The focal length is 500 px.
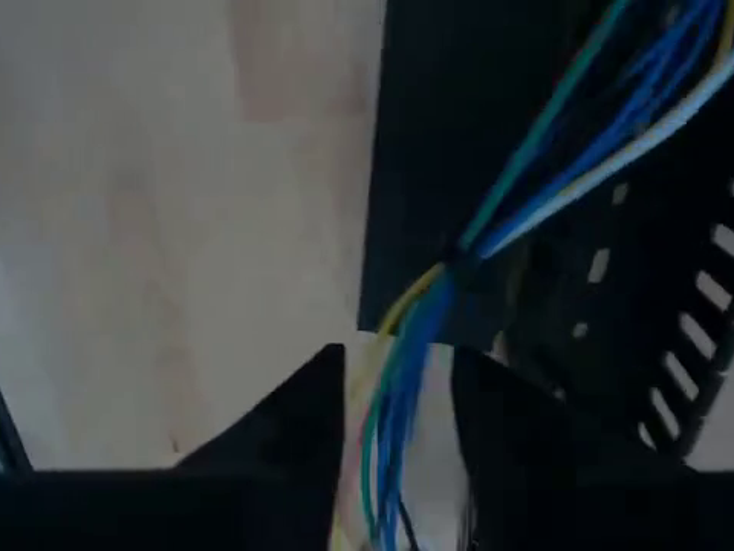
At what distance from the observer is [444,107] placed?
0.16 m

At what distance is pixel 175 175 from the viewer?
19.7 centimetres

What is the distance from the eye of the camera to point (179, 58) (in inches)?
6.96

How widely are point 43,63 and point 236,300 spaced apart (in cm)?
11.8

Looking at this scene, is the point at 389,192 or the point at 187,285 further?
the point at 187,285

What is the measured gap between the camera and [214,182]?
194 mm

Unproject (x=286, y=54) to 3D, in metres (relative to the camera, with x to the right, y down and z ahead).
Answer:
(-0.027, -0.075, 0.168)

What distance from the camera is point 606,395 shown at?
18.6cm

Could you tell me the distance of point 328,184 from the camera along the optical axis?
183 millimetres

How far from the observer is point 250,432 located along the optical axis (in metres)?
0.07

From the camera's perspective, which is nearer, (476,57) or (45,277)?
(476,57)

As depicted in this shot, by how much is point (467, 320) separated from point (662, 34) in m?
0.10

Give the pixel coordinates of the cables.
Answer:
(601, 150)

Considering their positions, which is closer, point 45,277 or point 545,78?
point 545,78

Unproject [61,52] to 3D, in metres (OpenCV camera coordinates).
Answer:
(-0.116, -0.084, 0.186)

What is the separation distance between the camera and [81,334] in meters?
0.25

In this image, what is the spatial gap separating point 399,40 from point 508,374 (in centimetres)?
11.5

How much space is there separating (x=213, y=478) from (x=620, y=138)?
0.15 m
